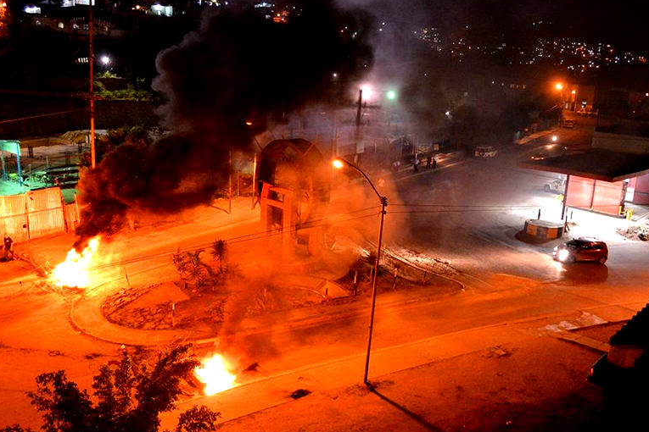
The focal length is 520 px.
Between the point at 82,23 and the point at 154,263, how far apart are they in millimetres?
46346

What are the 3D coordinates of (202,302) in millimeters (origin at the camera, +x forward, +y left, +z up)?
(17688, 4179, -2972)

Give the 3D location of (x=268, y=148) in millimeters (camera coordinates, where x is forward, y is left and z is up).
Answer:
(21098, 2285, 2751)

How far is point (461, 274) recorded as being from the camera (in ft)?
76.1

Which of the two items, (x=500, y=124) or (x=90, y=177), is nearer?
(x=90, y=177)

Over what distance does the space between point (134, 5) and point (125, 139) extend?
151 ft

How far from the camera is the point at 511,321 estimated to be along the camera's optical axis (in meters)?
18.6

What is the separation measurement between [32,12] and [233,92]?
51.3m

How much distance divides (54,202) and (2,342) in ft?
31.6

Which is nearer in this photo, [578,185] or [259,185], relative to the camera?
[259,185]

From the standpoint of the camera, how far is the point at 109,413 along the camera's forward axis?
7111 millimetres

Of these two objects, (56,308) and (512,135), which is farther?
(512,135)

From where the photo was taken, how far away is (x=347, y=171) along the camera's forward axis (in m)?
37.0

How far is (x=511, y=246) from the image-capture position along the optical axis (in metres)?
27.4

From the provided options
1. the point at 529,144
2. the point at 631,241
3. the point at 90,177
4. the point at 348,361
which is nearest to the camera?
the point at 348,361

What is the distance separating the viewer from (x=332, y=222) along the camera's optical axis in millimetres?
25940

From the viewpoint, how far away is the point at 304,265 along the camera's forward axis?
2142cm

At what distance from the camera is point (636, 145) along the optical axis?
35617 mm

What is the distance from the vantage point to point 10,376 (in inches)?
520

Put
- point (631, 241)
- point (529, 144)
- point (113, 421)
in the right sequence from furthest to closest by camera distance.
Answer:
1. point (529, 144)
2. point (631, 241)
3. point (113, 421)

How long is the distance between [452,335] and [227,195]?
17618mm

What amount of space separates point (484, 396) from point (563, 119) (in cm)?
6267

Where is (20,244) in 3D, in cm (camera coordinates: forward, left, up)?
(2198, 1292, -121)
